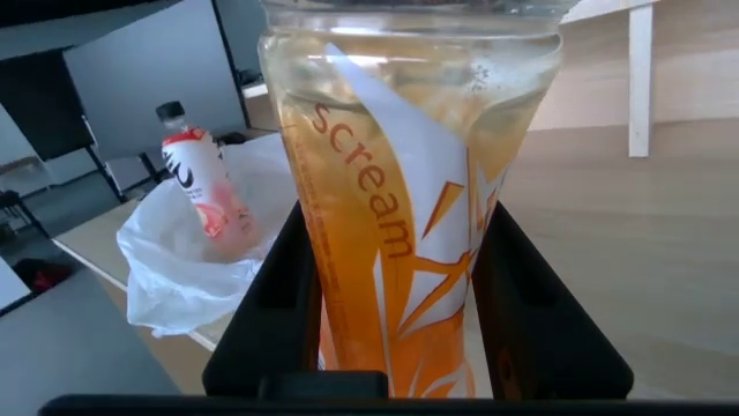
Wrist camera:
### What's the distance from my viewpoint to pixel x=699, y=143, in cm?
40.7 cm

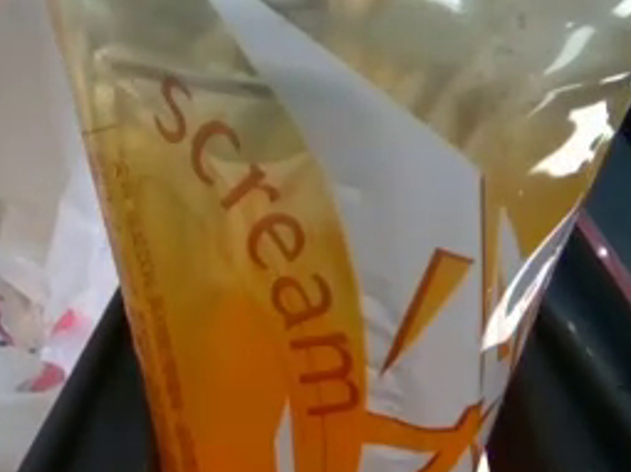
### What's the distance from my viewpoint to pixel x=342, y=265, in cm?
7.5 cm

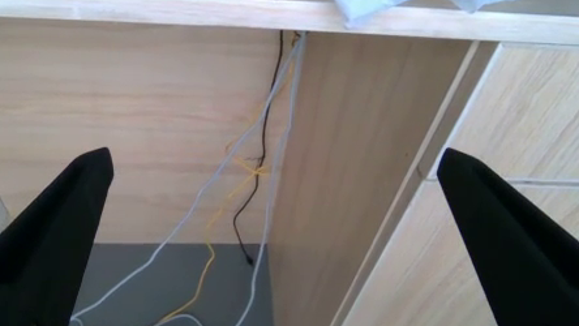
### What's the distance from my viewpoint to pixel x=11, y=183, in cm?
97.9 cm

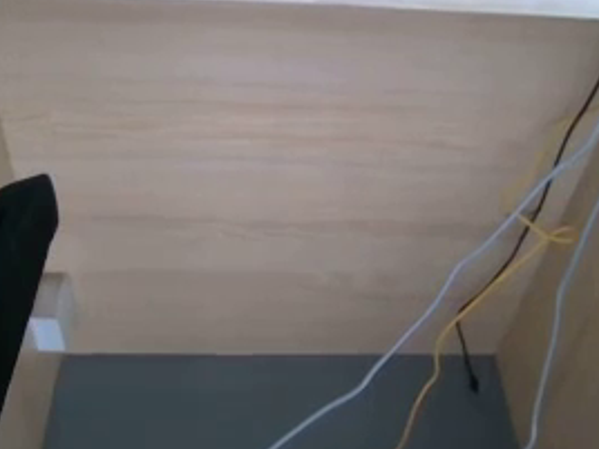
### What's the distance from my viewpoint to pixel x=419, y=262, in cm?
108.9 cm

